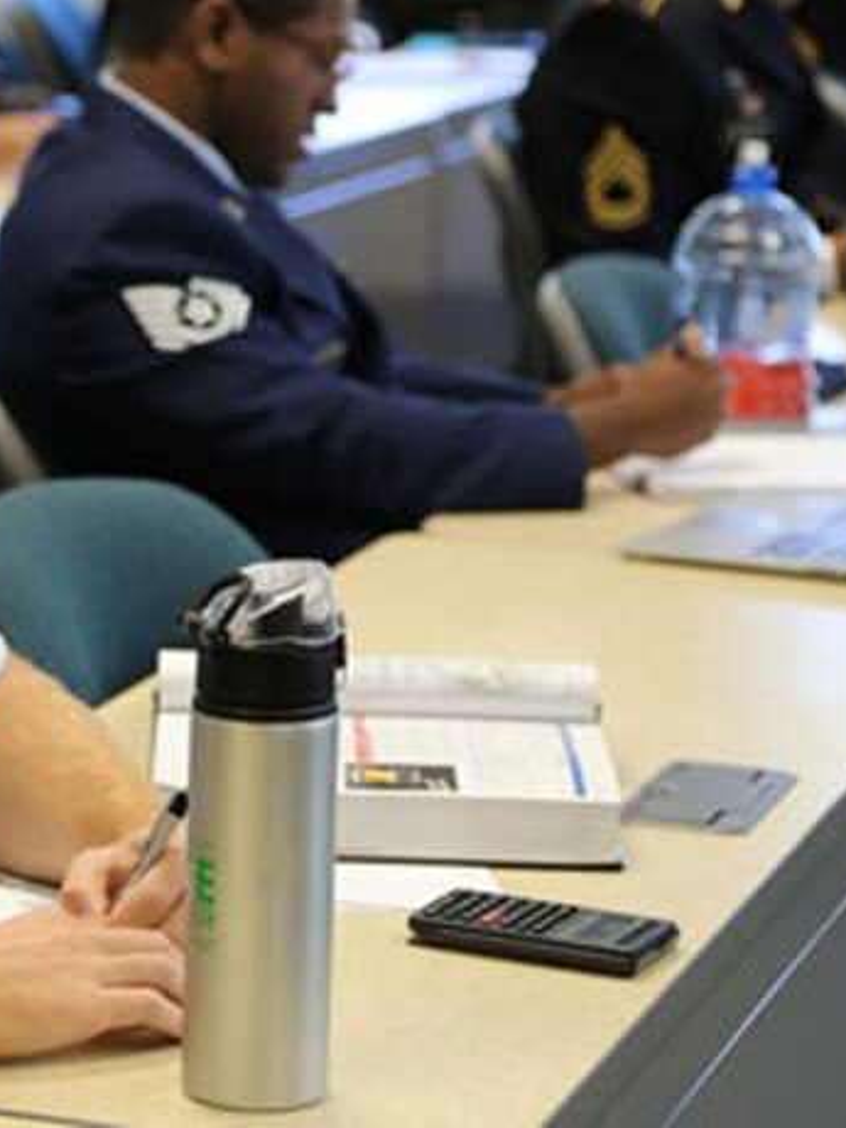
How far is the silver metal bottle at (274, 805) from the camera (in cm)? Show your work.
Edge pixels: (271, 561), (257, 1113)
Real span: about 25.8 cm
Apparent span = sqrt((271 - 257)^2 + (1113 - 561)^2) = 552 px
Focal length: about 3170 px
Distance = focal length * real span / apparent span = 3170 * 25.8 / 552 = 148.2 cm
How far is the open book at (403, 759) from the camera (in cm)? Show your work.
Edge pixels: (151, 747), (616, 768)
Real span: about 30.2 cm
Apparent span = sqrt((616 - 151)^2 + (768 - 747)^2) = 465 px
Distance = focal length * real span / apparent span = 3170 * 30.2 / 465 = 205.9 cm
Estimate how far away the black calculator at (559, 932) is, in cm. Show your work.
Edge pixels: (413, 912), (664, 952)
Real span: about 14.6 cm
Apparent span = sqrt((664 - 413)^2 + (952 - 912)^2) = 254 px
Distance = focal length * real span / apparent span = 3170 * 14.6 / 254 = 182.2 cm
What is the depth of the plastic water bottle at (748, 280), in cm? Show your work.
Edge pixels: (745, 137), (798, 426)
Real span: about 38.5 cm
Apparent span = sqrt((798 - 745)^2 + (426 - 137)^2) = 294 px
Distance = focal length * real span / apparent span = 3170 * 38.5 / 294 = 415.1 cm
